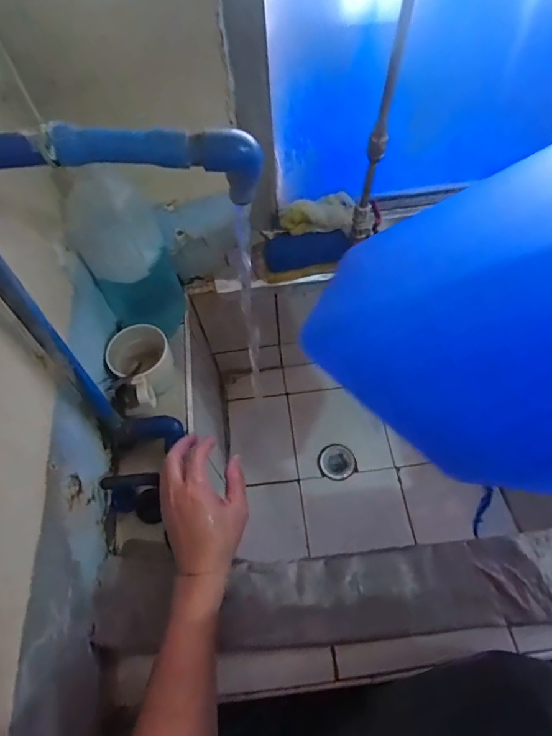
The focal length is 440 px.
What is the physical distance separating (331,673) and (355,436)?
1.667 feet

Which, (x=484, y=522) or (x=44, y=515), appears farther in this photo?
(x=484, y=522)

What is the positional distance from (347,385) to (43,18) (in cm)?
50.6

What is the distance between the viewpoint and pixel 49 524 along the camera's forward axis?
1.416 feet

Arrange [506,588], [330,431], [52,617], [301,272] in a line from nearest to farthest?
1. [52,617]
2. [506,588]
3. [301,272]
4. [330,431]

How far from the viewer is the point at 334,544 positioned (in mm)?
851

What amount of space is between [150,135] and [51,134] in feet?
0.20

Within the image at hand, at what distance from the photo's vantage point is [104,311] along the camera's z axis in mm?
670

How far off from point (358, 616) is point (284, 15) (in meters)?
0.72

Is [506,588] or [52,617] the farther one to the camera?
[506,588]

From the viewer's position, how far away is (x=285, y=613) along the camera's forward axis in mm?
510

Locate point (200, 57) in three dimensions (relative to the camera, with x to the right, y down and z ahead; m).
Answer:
(-0.091, -0.374, 0.534)

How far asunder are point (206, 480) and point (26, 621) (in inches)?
7.87

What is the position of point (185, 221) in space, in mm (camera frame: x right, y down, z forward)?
(-140, -226, 684)

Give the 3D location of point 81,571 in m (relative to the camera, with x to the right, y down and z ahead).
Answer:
(-0.212, 0.222, 0.483)

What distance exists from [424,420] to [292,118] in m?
0.48

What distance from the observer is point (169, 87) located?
547 mm

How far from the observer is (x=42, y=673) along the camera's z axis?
0.38m

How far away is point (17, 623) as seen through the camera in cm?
35.9

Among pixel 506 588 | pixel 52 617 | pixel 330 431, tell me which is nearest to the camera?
pixel 52 617

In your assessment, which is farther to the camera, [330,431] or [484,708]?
[330,431]

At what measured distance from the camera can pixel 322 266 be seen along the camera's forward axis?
2.609ft

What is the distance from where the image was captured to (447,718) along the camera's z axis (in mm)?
446
